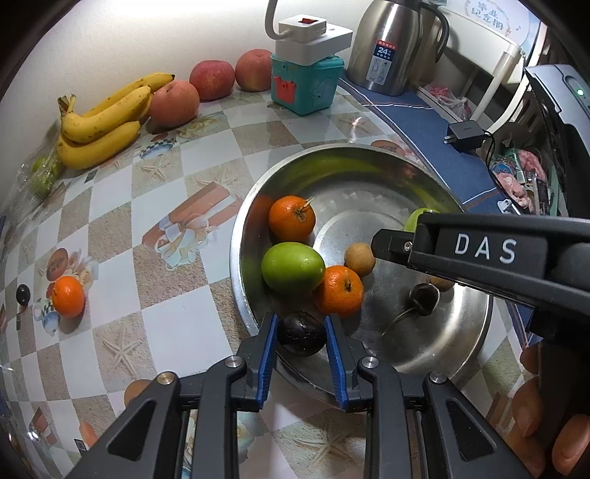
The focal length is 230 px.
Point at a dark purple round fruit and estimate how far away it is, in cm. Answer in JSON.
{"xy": [301, 333], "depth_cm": 10.7}
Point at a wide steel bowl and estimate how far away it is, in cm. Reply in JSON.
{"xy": [369, 294], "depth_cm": 17.8}
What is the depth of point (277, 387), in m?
0.14
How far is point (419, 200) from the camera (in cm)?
21.4
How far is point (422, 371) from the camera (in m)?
0.15
